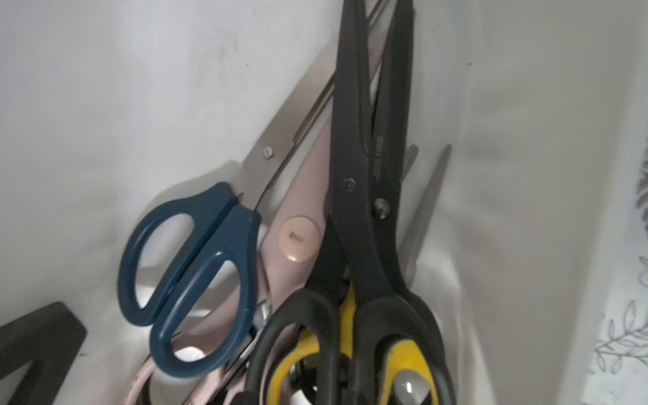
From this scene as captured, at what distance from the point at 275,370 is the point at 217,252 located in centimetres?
4.7

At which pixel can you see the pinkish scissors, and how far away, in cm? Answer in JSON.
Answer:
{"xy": [298, 238], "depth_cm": 12.8}

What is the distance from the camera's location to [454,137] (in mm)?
133

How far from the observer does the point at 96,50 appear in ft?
0.412

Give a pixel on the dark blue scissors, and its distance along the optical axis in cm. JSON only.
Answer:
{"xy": [225, 238], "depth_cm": 13.1}

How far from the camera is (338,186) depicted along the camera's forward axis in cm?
11.9

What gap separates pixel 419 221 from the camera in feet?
0.437

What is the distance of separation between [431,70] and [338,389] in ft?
0.353

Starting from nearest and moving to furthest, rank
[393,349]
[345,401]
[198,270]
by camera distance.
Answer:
[345,401] < [393,349] < [198,270]

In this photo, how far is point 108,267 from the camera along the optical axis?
0.141 meters

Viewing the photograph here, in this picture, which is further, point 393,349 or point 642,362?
point 642,362

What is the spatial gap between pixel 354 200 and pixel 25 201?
0.112 meters

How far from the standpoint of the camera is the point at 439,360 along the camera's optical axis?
0.332 feet

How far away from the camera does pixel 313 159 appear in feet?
0.428

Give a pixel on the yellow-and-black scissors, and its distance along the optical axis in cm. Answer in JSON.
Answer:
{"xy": [406, 353], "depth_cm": 10.9}

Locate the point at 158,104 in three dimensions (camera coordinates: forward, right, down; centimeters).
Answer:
(14.4, -7.2, -3.9)

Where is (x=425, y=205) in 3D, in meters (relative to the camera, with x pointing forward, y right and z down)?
(0.134, 0.038, 0.001)

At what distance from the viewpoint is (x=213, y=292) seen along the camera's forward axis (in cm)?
14.4

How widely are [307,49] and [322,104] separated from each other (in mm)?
22
